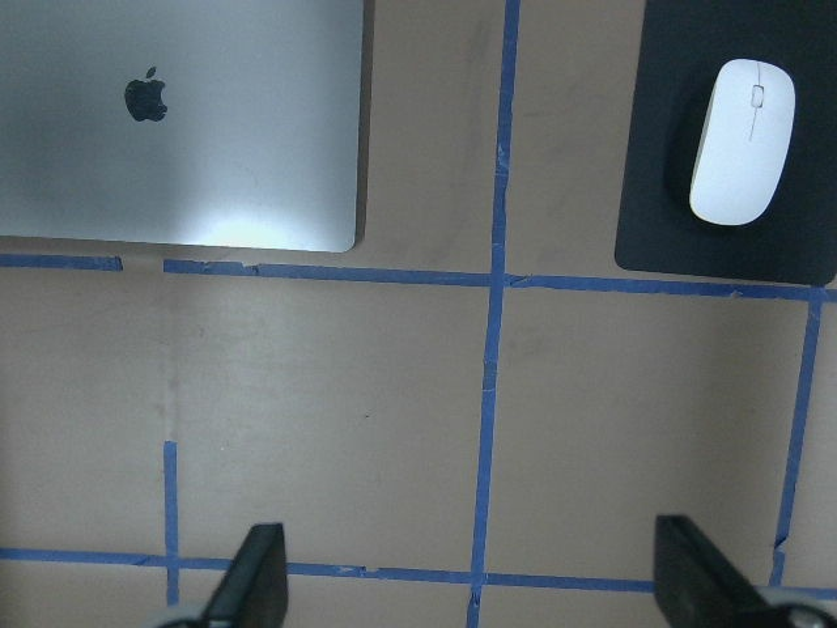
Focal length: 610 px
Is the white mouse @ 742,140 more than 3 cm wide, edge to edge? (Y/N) Y
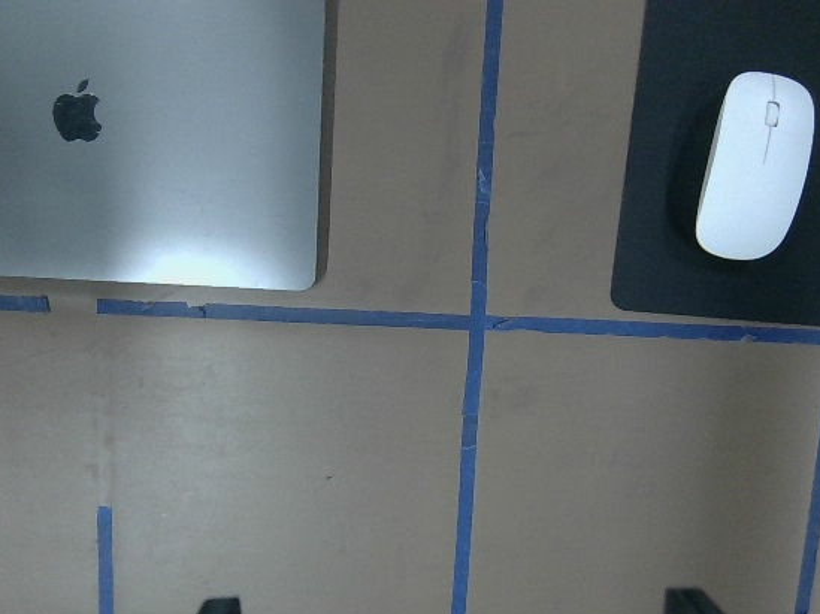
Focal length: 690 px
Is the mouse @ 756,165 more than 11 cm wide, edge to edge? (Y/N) N
